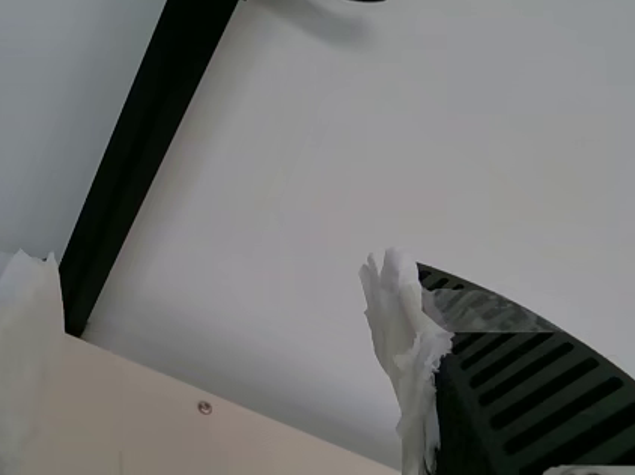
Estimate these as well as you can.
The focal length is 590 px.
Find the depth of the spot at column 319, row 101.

about 47 cm

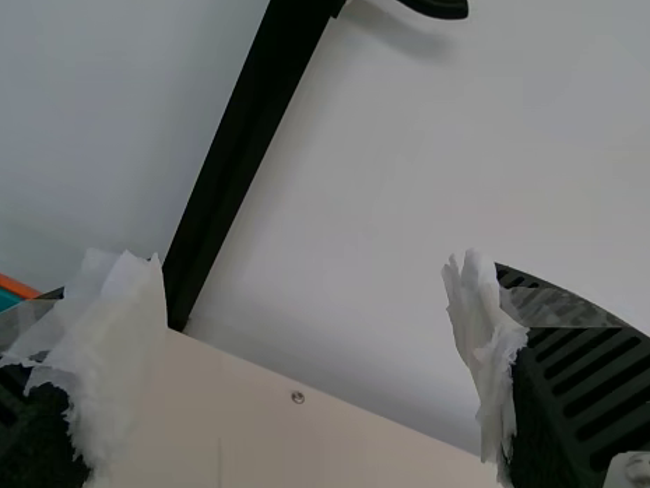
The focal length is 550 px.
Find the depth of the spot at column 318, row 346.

about 60 cm

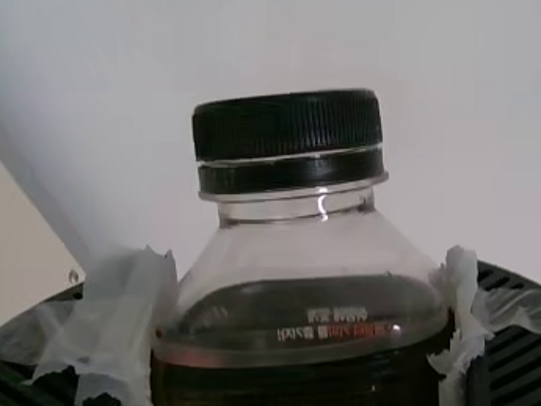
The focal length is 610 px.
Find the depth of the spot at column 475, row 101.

about 53 cm

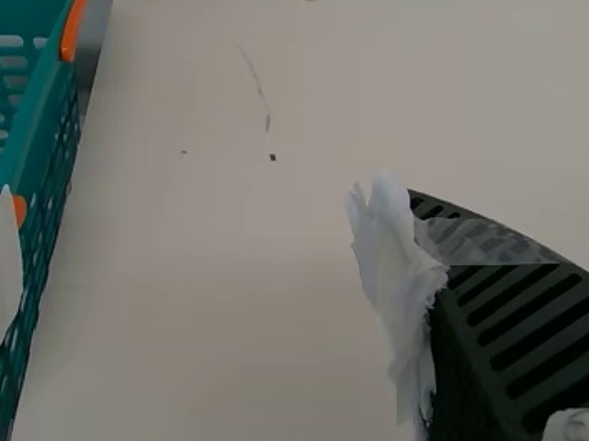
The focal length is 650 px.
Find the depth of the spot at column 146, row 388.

about 32 cm

